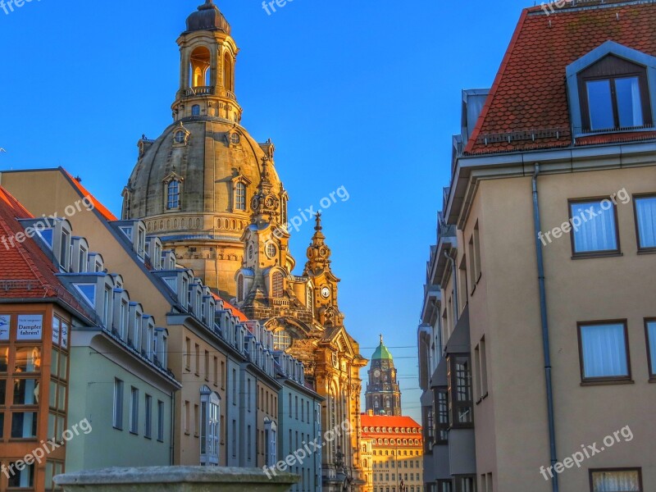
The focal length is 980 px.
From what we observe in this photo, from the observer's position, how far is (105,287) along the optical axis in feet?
94.2

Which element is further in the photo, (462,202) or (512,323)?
(462,202)

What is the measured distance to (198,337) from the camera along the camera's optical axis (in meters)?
40.6

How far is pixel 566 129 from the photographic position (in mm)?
19828

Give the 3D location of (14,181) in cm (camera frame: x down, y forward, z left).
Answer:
(-247, 3759, 1204)

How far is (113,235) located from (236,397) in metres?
15.8

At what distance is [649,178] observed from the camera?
63.6 feet

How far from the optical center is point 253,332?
63781mm

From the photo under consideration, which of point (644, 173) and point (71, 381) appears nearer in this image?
point (644, 173)

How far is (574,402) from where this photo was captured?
60.7 feet

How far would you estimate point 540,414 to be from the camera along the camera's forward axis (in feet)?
60.7

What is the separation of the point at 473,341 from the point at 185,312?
17.6 metres

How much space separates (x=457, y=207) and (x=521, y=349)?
5156 millimetres

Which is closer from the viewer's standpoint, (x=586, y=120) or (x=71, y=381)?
(x=586, y=120)

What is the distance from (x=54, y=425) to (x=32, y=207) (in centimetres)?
1476

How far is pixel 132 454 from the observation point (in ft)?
101

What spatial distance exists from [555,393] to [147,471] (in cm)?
1162

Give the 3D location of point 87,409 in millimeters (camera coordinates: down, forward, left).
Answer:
(4383, 26250, 6448)

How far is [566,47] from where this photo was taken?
69.7 ft

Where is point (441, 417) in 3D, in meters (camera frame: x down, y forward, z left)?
(4.73, 26.97, -3.13)

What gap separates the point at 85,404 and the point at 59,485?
1740 cm
